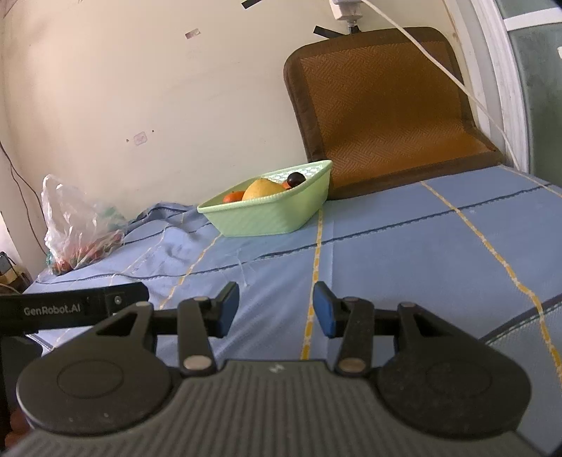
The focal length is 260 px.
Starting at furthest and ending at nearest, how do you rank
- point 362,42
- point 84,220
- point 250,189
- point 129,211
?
point 129,211 > point 84,220 > point 362,42 > point 250,189

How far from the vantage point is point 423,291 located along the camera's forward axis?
15.9 centimetres

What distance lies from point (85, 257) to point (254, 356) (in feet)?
1.689

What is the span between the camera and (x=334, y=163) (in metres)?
0.479

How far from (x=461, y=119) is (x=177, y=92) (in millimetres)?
596

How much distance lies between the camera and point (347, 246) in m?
0.245

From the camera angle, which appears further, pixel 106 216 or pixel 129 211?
pixel 129 211

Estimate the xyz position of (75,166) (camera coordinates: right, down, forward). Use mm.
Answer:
(-542, -161, 556)

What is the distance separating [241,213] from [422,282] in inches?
8.81

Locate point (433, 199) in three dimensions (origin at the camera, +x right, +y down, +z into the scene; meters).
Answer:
(0.192, -0.031, 0.272)

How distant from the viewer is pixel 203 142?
0.514 meters

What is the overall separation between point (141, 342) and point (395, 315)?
0.273ft

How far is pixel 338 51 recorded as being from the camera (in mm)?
387

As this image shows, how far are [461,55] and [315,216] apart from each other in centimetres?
49.6

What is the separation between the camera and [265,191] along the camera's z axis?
0.320 m

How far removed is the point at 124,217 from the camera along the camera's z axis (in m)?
0.606

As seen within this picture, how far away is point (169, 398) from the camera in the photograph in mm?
43

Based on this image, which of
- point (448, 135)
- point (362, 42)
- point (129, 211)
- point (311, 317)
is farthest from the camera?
point (129, 211)

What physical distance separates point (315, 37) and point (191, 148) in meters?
0.341

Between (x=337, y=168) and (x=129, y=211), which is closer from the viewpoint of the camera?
(x=337, y=168)

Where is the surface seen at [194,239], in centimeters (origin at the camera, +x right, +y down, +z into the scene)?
(-12.6, 2.2, 40.6)

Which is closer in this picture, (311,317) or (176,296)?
(311,317)

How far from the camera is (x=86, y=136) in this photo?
1.708 ft
